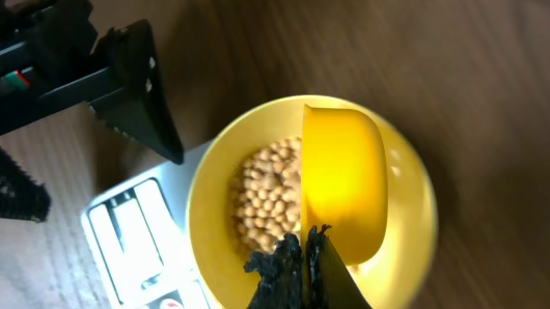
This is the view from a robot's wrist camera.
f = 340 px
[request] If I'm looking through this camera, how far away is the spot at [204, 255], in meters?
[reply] Roughly 0.170 meters.
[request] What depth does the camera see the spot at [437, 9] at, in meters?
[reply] Roughly 0.263 meters.
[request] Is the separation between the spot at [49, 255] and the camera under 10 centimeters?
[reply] No.
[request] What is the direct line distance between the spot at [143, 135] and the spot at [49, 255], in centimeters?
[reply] Roughly 15.0 centimeters.
